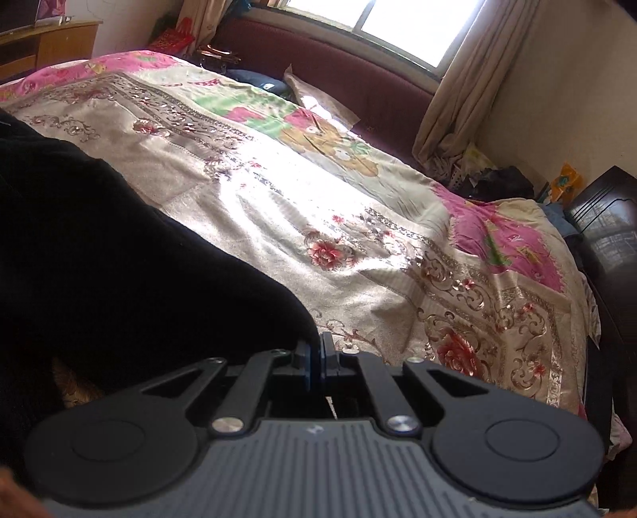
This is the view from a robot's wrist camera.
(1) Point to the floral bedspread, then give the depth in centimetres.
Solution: (x=358, y=239), 48 cm
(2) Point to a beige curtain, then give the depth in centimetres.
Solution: (x=462, y=100), 146 cm
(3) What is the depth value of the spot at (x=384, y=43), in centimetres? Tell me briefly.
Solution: The spot at (x=384, y=43) sits about 157 cm away.
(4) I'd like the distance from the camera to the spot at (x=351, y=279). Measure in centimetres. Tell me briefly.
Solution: I'd say 42 cm.
